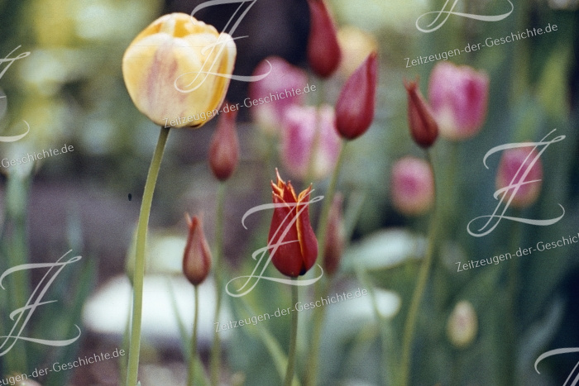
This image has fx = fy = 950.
Work out whether the blurred purple flower at 275,92 or the yellow tulip at 179,70 is the more distant one.
[A] the blurred purple flower [B] the yellow tulip
-> A
I want to know how far the spot at 14,301 is from the camera.
[A] 25 in [B] 48 in [C] 94 in
-> A
What's the distance to the spot at 288,81 from the camera position?
[A] 20 in [B] 33 in
-> B
Depth to the pink tulip bud at 357,100, please.
[A] 22 in [B] 47 in
-> A
Depth-wise, which is further back, the spot at 477,108 or the red tulip bloom at 291,231?
[A] the spot at 477,108 [B] the red tulip bloom at 291,231
-> A
How far from the camera would you say the spot at 539,45 is?
[A] 71 in [B] 128 in [C] 39 in
-> C
